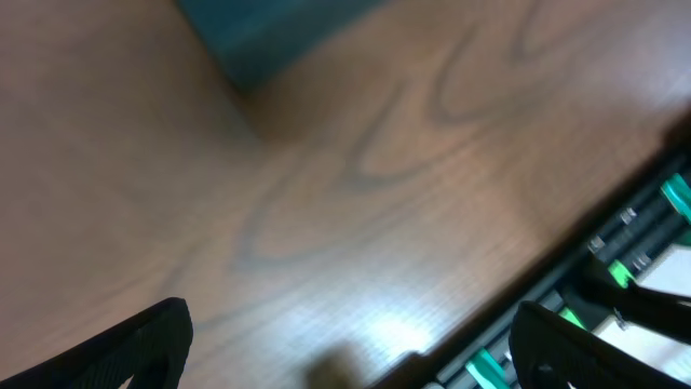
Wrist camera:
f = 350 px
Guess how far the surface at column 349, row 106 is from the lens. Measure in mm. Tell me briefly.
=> Estimated at 303 millimetres.
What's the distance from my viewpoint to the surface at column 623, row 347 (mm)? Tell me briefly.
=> Around 315 millimetres.
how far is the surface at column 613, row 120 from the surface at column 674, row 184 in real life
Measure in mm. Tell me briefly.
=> Approximately 75 millimetres.
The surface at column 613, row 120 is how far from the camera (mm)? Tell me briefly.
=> Its depth is about 328 millimetres.
